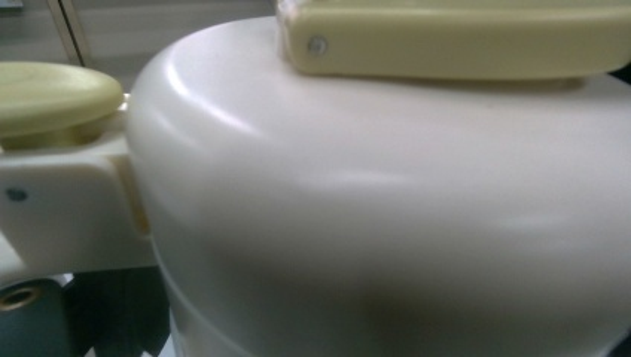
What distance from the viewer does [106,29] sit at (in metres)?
1.086

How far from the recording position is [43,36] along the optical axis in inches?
38.89

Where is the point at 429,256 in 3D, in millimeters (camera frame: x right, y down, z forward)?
(14, 9, 39)

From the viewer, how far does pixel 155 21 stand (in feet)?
3.842

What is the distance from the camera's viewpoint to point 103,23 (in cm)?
107.2

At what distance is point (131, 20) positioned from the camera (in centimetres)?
112.1

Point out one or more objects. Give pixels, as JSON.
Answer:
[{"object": "lid", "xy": [387, 207]}]

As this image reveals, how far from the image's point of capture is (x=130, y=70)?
3.901 ft

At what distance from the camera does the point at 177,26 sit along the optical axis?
1.225m

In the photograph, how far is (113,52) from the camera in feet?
3.709
